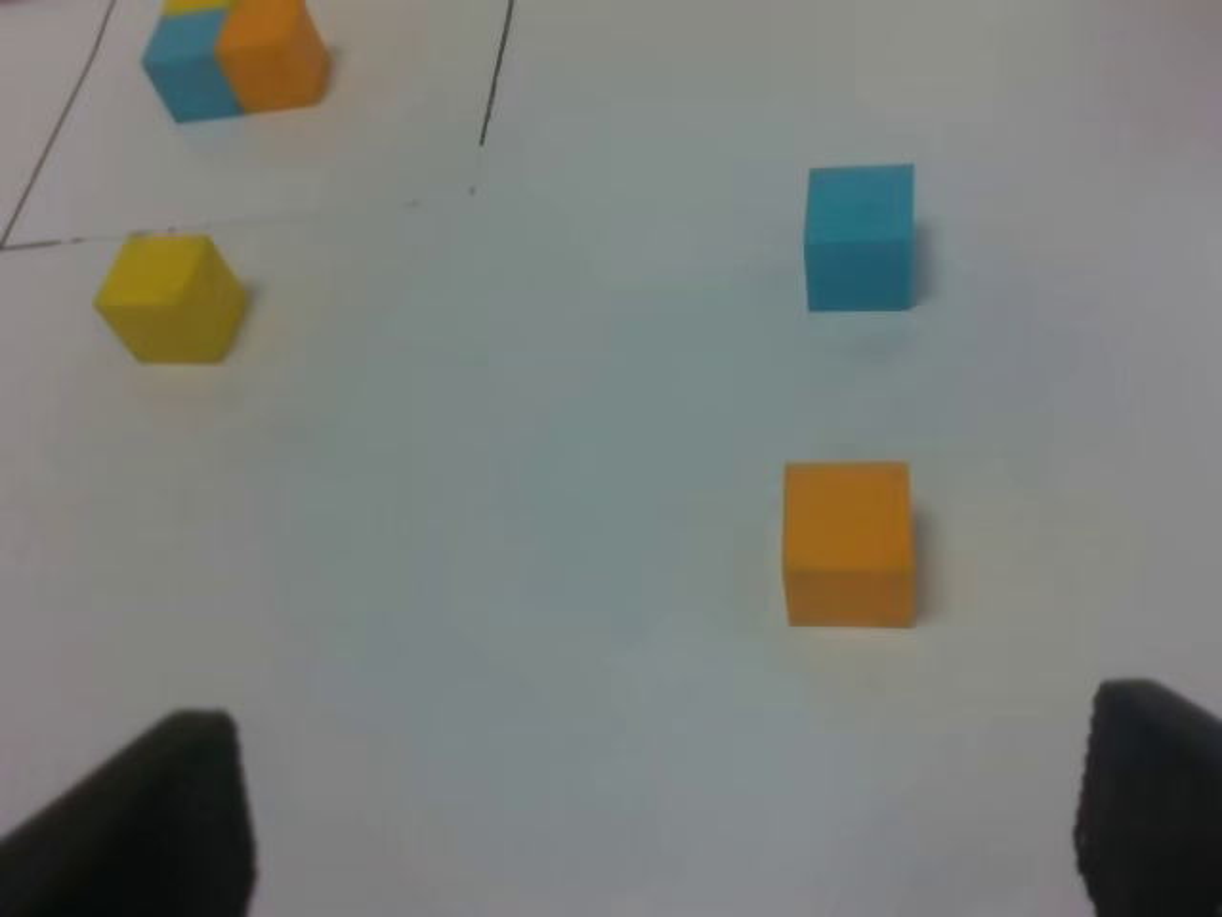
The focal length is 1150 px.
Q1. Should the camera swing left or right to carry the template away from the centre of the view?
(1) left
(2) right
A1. 2

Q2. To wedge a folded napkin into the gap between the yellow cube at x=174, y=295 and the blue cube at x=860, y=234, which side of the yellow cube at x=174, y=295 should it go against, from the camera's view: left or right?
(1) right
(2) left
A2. 1

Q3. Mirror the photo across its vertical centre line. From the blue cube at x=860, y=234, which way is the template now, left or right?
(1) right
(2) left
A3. 1

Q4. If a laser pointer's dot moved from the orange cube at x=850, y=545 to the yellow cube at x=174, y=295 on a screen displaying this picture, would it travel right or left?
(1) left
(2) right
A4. 1

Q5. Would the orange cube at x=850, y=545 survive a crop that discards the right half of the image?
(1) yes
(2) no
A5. 2

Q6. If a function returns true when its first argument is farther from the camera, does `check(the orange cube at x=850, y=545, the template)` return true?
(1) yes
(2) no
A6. 2

